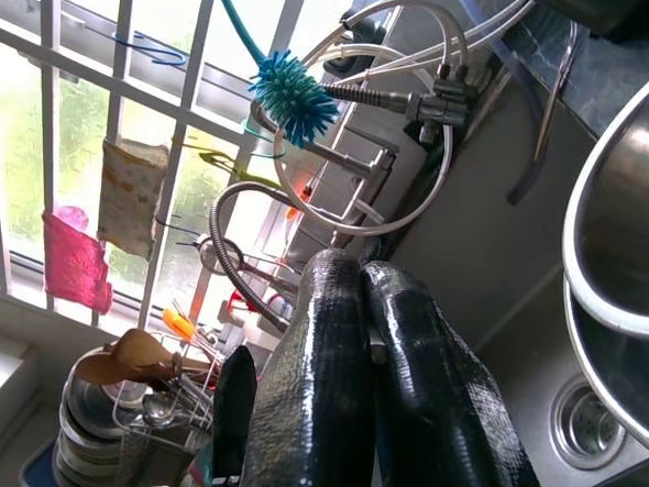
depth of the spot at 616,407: 6.1 inches.
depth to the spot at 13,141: 31.0 inches.
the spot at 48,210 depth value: 31.5 inches.
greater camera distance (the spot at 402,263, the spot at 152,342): The spot at 152,342.
